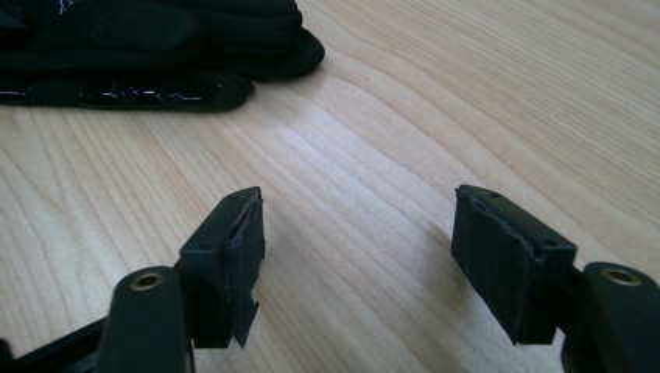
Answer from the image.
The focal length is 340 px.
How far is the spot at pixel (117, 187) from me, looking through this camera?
roughly 119mm

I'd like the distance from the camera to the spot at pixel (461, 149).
roughly 125mm

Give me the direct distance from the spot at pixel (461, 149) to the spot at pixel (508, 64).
roughly 54mm

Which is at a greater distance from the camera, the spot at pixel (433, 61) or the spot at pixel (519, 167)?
the spot at pixel (433, 61)

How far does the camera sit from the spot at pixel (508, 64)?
roughly 147mm

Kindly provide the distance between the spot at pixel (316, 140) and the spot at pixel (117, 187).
roughly 73mm

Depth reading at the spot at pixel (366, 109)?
roughly 135mm

